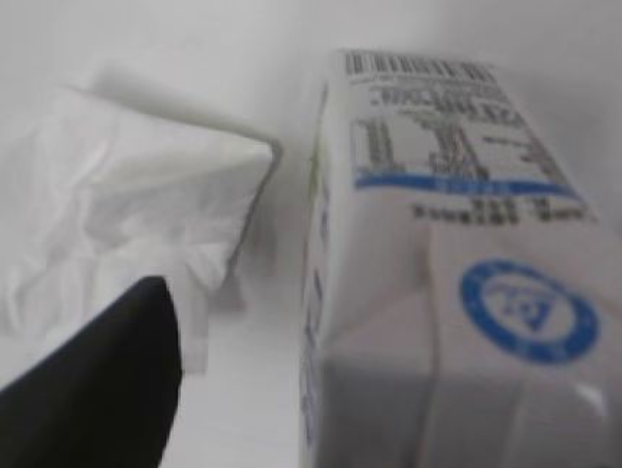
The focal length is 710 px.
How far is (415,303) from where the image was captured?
0.072 m

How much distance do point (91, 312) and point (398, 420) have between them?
4.50 inches

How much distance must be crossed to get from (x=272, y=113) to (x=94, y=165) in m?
0.040

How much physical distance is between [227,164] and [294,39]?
3.1cm

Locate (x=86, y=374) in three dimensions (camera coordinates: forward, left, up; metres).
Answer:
(0.091, 0.027, -0.017)

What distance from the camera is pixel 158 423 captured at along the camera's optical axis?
11.5 cm

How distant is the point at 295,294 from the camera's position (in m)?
0.187

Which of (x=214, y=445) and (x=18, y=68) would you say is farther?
(x=214, y=445)

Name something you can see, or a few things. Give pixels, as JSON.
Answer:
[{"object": "carton", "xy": [486, 294]}]

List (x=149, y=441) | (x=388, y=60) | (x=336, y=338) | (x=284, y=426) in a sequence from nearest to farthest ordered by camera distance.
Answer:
(x=336, y=338) < (x=149, y=441) < (x=388, y=60) < (x=284, y=426)

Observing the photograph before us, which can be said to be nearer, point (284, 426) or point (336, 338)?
point (336, 338)

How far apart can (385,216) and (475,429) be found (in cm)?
2.7

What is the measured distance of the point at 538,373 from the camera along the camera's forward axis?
0.066 meters

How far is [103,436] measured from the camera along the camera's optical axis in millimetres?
95

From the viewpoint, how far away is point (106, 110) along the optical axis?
15.4cm

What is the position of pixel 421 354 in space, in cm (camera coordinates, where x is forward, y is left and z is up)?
(6.6, -1.0, -1.1)

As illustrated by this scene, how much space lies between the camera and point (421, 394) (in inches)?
2.61

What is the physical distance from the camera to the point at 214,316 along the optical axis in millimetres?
191
